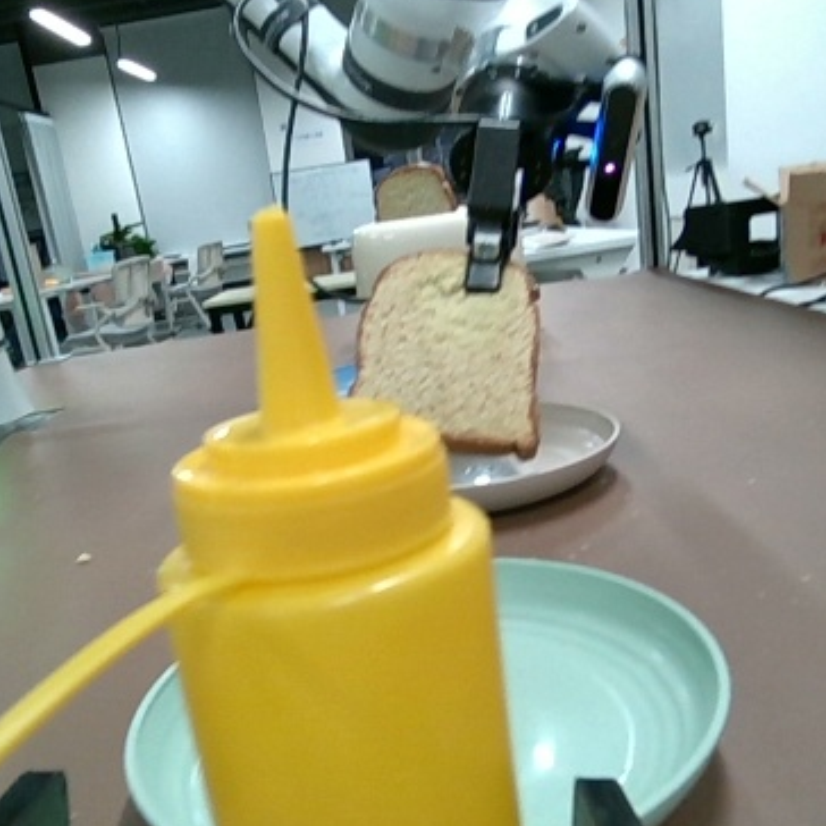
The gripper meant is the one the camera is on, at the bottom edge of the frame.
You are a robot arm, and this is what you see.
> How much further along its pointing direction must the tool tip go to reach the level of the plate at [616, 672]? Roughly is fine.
15 centimeters
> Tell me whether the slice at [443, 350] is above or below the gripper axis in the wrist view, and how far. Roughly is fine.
up: 9 centimeters
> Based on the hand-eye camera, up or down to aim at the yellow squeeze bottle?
up
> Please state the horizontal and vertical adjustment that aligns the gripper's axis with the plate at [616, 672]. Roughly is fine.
right: 9 centimeters, down: 3 centimeters
